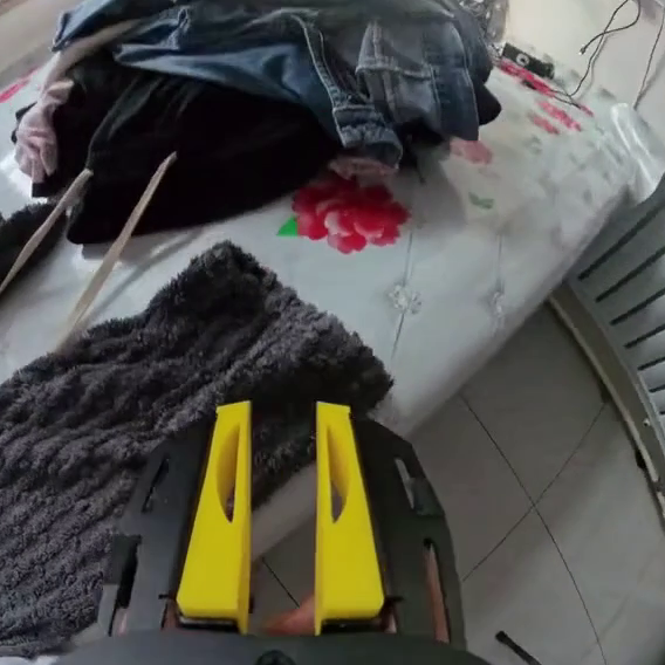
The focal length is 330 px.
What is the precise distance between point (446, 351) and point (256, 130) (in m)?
0.32

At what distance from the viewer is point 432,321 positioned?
0.33m

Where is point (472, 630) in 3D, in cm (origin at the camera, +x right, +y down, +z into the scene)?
(60.2, 104.5, 85.5)

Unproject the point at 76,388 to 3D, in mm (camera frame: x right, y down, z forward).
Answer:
(-237, 41, 244)

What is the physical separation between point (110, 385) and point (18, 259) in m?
0.24

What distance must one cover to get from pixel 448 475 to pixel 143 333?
1151 mm

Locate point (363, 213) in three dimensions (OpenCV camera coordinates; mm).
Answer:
(39, -141, 389)

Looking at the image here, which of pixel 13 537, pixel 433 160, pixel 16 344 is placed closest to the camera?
pixel 13 537

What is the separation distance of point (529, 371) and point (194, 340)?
4.710ft

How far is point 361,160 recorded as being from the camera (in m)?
0.41

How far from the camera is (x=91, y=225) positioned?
0.33m

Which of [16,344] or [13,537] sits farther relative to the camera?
[16,344]

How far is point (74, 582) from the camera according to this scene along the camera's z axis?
0.560ft

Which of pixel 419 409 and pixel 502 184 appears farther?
pixel 502 184

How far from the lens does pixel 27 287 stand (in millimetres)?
320

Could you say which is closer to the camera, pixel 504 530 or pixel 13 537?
pixel 13 537

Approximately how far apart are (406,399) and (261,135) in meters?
0.33

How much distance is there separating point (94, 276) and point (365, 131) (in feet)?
1.12

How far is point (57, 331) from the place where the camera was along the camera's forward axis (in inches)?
11.62

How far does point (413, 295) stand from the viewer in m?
0.34

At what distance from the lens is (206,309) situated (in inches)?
11.32

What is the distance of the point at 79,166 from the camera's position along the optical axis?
1.340 ft

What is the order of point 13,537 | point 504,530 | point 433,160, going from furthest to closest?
1. point 504,530
2. point 433,160
3. point 13,537
